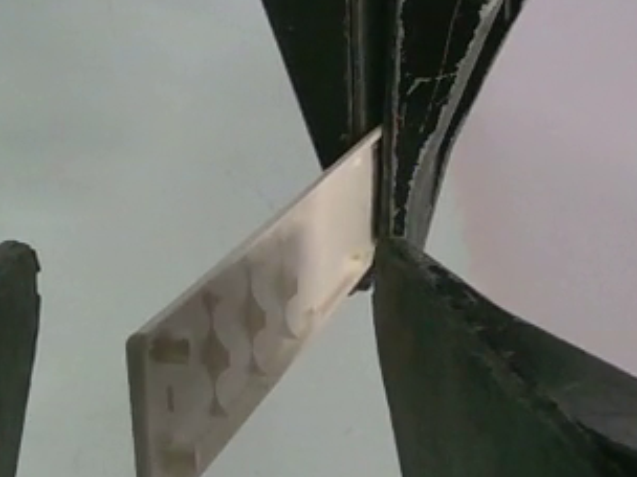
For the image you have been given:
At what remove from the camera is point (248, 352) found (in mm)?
143

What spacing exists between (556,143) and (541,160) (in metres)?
0.018

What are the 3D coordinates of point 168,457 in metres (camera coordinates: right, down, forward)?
(-0.020, 0.029, 0.122)

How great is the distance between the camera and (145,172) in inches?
18.51

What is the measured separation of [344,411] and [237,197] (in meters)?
0.152

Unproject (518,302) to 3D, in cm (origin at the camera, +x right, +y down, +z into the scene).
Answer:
(16.6, 5.2, 80.2)

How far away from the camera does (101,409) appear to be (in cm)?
41.0

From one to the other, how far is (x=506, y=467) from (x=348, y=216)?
10.5 centimetres

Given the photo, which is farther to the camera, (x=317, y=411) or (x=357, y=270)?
(x=317, y=411)

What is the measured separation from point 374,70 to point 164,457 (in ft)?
0.342

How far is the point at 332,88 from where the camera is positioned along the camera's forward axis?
19.9 centimetres

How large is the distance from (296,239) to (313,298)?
0.045 ft

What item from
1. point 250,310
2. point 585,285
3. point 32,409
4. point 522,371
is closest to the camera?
point 522,371

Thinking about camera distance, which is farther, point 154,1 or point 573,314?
point 573,314

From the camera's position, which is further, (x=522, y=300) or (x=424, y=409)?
(x=522, y=300)

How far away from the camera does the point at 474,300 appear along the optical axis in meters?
0.113

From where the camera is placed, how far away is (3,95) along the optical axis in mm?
398

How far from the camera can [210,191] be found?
0.513 meters

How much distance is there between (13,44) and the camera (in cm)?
40.9

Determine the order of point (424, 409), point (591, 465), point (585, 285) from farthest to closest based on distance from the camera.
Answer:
point (585, 285)
point (424, 409)
point (591, 465)

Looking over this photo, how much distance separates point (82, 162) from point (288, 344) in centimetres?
30.1

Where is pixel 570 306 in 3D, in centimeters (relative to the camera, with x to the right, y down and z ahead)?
(20.4, 5.4, 78.1)

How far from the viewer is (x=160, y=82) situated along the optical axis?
495 mm
